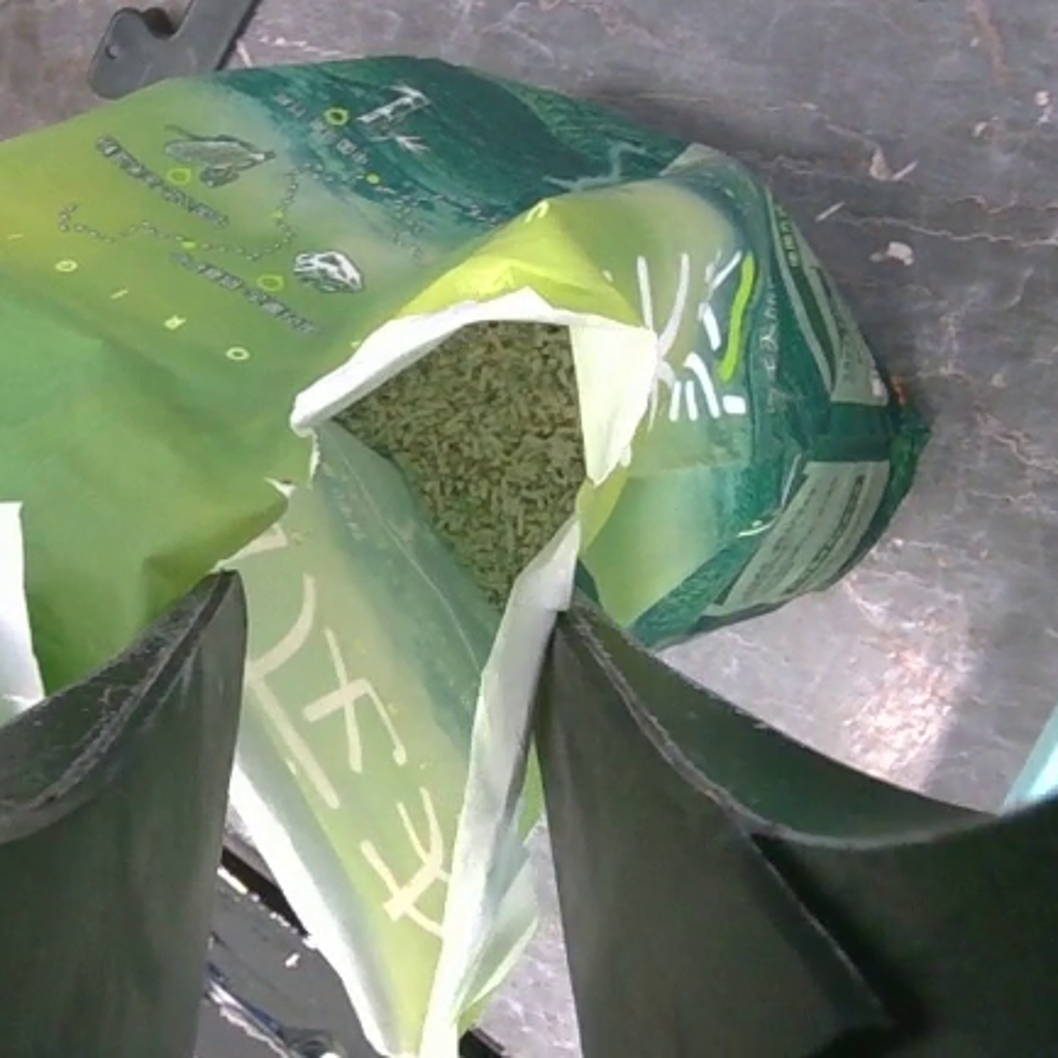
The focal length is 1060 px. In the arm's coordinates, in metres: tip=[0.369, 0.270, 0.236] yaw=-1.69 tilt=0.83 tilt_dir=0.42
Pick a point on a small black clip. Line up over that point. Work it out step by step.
Small black clip: pixel (152, 50)
Where the gripper would land: (726, 407)
Gap right in the picture ≈ -0.222 m
Gap up in the picture ≈ 0.129 m
Picture right, in the arm's axes = (cos(yaw), sin(yaw)) = (cos(-1.69), sin(-1.69)) = (-0.119, -0.993)
Picture up, in the arm's axes = (-sin(yaw), cos(yaw)) = (0.993, -0.119)
Move = gap right × picture right + gap up × picture up = -0.222 × (-0.119, -0.993) + 0.129 × (0.993, -0.119) = (0.155, 0.205) m
Goal = tip + move = (0.369, 0.270) + (0.155, 0.205) = (0.524, 0.475) m
Distance to move = √(0.155² + 0.205²) = 0.257 m
Already lined up (within 0.02 m)? 0.257 ≥ 0.02, so no
